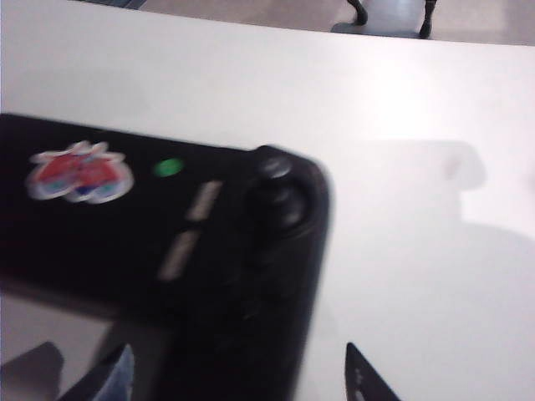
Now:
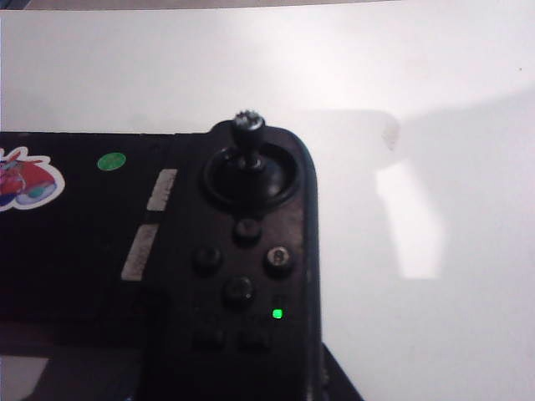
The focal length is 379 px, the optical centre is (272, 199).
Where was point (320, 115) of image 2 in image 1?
[388, 140]
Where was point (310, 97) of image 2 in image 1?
[382, 122]
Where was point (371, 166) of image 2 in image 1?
[425, 193]
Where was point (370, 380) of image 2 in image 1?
[384, 370]
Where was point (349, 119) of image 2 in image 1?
[413, 148]
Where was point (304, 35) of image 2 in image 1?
[389, 66]
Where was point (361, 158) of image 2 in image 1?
[418, 184]
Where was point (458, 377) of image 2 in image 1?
[463, 387]
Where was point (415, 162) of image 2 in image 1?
[468, 196]
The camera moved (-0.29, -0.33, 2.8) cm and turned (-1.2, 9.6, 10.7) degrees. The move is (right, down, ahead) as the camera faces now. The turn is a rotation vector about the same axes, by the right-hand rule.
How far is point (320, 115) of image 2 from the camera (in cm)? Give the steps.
Same point in image 1: (388, 140)
Lens distortion: small
Corrected for the turn = (388, 140) rotated by (1.2, -9.6, -10.7) degrees = (309, 120)
Shift in x = 309 - 320 = -11 px
Pixels from centre = 309 - 272 = 37 px
Depth = (focal length × move right - pixels from centre × move ahead) / shift = (379 × (-0.29) - 37 × 2.8) / (-11) = (-109.91 - 103.6) / (-11) = -213.51 / (-11) = 19.4 cm
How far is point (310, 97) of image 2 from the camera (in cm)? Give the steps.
Same point in image 1: (382, 122)
Lens distortion: small
Corrected for the turn = (382, 122) rotated by (1.2, -9.6, -10.7) degrees = (300, 103)
Shift in x = 300 - 310 = -10 px
Pixels from centre = 300 - 272 = 28 px
Depth = (focal length × move right - pixels from centre × move ahead) / shift = (379 × (-0.29) - 28 × 2.8) / (-10) = (-109.91 - 78.4) / (-10) = -188.31 / (-10) = 18.8 cm
